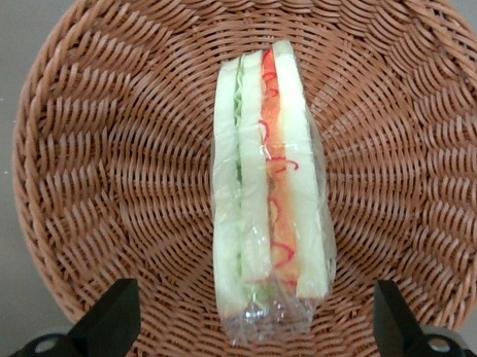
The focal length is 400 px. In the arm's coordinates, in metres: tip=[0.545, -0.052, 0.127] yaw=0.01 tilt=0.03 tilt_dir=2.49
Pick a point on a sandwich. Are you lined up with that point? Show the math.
Sandwich: pixel (271, 205)
Spot straight below the gripper: (259, 286)
Gap right in the picture ≈ 0.004 m
Gap up in the picture ≈ 0.030 m
Picture right, in the arm's axes = (cos(yaw), sin(yaw)) = (cos(0.01), sin(0.01)) = (1.000, 0.010)
Picture up, in the arm's axes = (-sin(yaw), cos(yaw)) = (-0.010, 1.000)
Move = gap right × picture right + gap up × picture up = 0.004 × (1.000, 0.010) + 0.030 × (-0.010, 1.000) = (0.004, 0.030) m
Target = tip + move = (0.545, -0.052) + (0.004, 0.030) = (0.549, -0.022) m
Distance to move = √(0.004² + 0.030²) = 0.030 m
Lined up (within 0.02 m)? 0.030 ≥ 0.02, so no
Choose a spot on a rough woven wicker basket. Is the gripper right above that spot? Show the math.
Rough woven wicker basket: pixel (430, 174)
Spot straight below the gripper: (259, 286)
Gap right in the picture ≈ 0.104 m
Gap up in the picture ≈ 0.025 m
Picture right, in the arm's axes = (cos(yaw), sin(yaw)) = (cos(0.01), sin(0.01)) = (1.000, 0.010)
Picture up, in the arm's axes = (-sin(yaw), cos(yaw)) = (-0.010, 1.000)
Move = gap right × picture right + gap up × picture up = 0.104 × (1.000, 0.010) + 0.025 × (-0.010, 1.000) = (0.104, 0.026) m
Target = tip + move = (0.545, -0.052) + (0.104, 0.026) = (0.649, -0.026) m
Distance to move = √(0.104² + 0.026²) = 0.107 m
Lined up (within 0.02 m)? 0.107 ≥ 0.02, so no
